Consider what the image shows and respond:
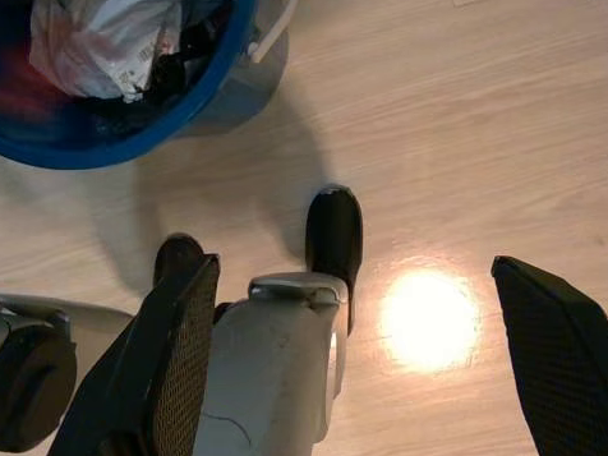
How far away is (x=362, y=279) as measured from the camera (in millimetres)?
622

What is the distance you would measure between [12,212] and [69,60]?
30.5 centimetres

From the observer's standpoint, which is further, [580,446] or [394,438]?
[394,438]

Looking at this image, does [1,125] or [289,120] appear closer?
[1,125]

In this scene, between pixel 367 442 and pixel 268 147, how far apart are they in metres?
0.383

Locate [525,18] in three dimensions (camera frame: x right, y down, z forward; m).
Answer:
(0.252, -0.238, 0.572)

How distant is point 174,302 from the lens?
0.088 metres

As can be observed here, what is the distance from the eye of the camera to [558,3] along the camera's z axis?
1.862 feet

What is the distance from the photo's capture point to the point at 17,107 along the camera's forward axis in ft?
1.453

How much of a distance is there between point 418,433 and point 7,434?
1.516 ft

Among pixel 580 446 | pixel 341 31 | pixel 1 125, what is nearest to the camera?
pixel 580 446

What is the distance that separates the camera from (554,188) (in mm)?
582

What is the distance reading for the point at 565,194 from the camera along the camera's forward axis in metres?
0.581

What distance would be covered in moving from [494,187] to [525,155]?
50 millimetres

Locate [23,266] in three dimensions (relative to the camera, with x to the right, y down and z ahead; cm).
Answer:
(-36.4, 4.9, 67.2)

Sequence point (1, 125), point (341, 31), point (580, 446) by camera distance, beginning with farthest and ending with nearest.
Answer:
point (341, 31) → point (1, 125) → point (580, 446)

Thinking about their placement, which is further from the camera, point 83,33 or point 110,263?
point 110,263

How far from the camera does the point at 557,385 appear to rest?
0.085 m

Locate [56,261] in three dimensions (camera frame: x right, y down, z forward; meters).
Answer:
(-0.318, 0.042, 0.666)

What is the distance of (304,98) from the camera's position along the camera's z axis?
61.0cm

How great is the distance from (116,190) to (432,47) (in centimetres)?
42.2

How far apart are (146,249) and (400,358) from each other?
0.341 metres

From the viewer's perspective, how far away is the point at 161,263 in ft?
2.113
